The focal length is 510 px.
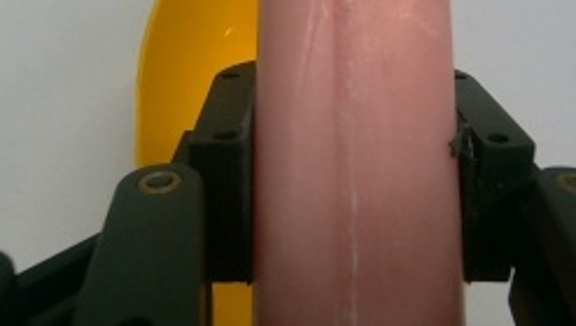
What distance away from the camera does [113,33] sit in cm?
17.6

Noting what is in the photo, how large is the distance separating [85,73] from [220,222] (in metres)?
0.118

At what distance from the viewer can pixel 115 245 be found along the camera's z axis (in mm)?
64

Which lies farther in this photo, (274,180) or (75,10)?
(75,10)

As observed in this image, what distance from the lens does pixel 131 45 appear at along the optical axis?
176 millimetres

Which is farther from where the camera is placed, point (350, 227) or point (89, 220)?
point (89, 220)

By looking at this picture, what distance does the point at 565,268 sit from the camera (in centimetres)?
6.2

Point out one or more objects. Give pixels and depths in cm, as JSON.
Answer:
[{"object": "yellow dish", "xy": [199, 33], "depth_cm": 13.6}]

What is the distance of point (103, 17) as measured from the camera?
0.580ft

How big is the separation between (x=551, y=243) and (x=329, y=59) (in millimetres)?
38

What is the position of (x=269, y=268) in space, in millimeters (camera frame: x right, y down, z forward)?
(-2, 14, 69)

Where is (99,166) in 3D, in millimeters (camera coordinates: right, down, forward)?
(-62, 1, 170)

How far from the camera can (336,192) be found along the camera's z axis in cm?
6.3

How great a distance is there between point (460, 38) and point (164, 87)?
11.3 cm

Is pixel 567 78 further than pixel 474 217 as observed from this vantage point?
Yes

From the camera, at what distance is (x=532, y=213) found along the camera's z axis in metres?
0.072

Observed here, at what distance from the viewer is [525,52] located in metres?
0.182

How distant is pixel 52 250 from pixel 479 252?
13.5cm
